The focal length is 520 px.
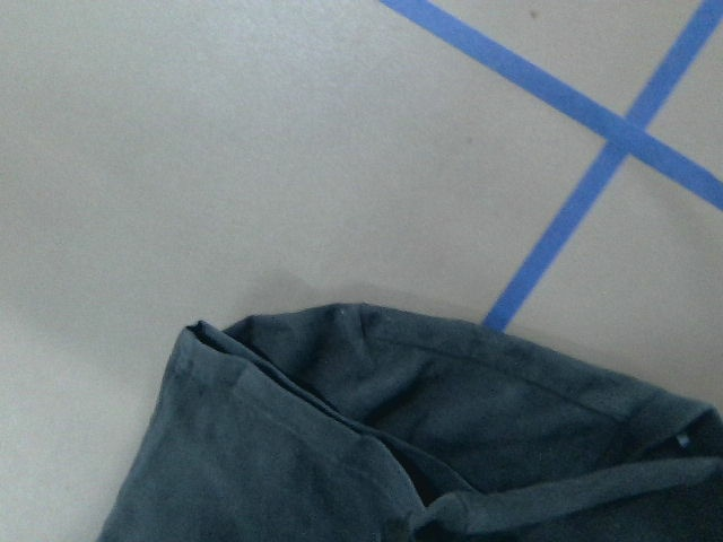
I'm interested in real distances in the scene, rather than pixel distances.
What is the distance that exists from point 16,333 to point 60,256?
0.051 meters

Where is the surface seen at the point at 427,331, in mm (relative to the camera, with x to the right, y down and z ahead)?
(28, 27, 223)

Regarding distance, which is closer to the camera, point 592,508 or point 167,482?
point 592,508

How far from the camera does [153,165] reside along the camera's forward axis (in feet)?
0.819

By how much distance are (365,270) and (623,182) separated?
112 millimetres

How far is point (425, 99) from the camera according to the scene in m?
0.223

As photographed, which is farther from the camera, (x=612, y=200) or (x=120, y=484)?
(x=120, y=484)

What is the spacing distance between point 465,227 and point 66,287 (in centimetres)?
20.3

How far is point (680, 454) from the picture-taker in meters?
0.209

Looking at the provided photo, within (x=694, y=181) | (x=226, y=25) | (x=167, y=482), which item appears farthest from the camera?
(x=167, y=482)

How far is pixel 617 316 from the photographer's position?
0.710 feet

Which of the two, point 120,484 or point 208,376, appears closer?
point 208,376

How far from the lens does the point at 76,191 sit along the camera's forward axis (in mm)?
258

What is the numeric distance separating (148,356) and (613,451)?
218mm

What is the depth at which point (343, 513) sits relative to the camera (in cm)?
24.2

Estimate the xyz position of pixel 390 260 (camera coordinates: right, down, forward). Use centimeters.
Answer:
(1.2, -0.4, 23.3)

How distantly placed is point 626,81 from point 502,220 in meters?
0.072

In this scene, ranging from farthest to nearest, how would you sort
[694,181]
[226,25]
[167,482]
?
[167,482]
[226,25]
[694,181]

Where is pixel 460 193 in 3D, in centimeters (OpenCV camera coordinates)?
(4.2, -3.3, 22.4)

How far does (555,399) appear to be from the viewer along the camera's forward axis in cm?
21.7

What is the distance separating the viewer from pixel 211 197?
0.245 m

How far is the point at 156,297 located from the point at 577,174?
0.659 feet

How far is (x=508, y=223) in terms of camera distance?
22.1cm
